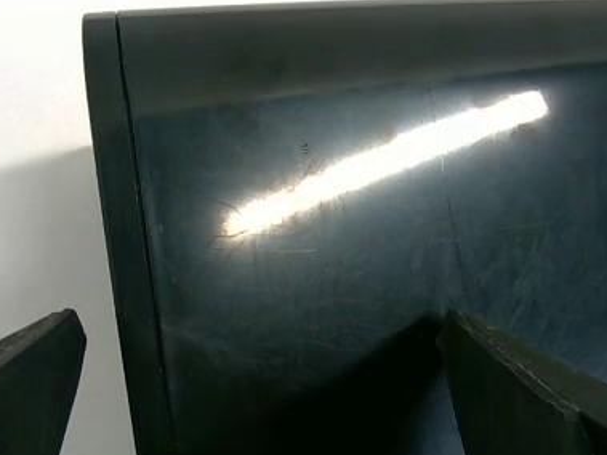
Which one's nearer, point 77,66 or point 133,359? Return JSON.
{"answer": "point 133,359"}
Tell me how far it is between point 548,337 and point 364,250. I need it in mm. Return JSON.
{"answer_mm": 53}
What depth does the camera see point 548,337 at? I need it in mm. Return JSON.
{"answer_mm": 155}
